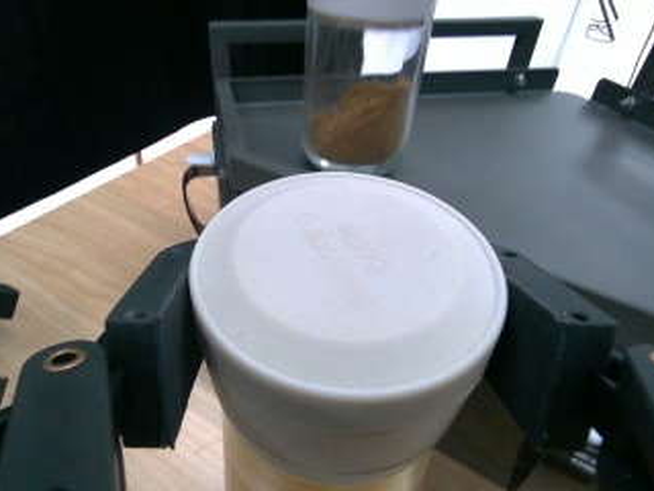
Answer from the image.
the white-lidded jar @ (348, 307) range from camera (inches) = 2.8
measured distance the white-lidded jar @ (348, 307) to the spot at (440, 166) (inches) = 7.1
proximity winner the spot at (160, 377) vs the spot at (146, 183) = spot at (160, 377)
